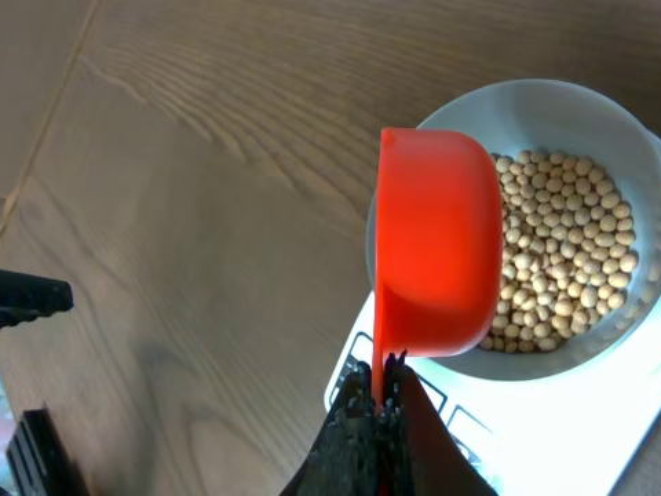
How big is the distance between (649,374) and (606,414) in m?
0.025

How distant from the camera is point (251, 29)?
447 millimetres

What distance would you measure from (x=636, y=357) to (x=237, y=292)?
29.6 centimetres

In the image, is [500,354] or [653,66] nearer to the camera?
[500,354]

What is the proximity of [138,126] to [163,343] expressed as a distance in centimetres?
27.6

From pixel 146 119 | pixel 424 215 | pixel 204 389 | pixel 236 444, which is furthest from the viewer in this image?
pixel 146 119

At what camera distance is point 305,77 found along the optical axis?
1.257 feet

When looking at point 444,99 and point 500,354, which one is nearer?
point 500,354

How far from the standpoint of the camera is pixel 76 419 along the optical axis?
518 millimetres

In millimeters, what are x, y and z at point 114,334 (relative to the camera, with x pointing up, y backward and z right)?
(-92, -500, -230)

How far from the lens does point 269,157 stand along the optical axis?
1.287 ft

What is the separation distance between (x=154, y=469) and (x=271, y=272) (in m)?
0.216

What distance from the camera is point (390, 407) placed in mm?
77

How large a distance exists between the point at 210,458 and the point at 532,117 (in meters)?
0.346

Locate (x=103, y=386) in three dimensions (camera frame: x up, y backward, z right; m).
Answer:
(-0.147, -0.496, -0.240)

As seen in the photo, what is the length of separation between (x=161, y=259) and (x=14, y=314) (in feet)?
0.972

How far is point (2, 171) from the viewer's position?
758mm

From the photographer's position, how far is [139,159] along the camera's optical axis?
54.0 centimetres

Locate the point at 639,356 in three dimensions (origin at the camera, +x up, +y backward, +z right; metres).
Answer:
(-0.043, -0.168, 0.124)

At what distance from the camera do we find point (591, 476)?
183mm

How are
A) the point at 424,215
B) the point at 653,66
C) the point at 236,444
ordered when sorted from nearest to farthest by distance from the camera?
the point at 424,215 < the point at 653,66 < the point at 236,444

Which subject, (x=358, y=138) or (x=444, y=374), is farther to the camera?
(x=358, y=138)

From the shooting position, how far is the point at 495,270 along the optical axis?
9.8 cm
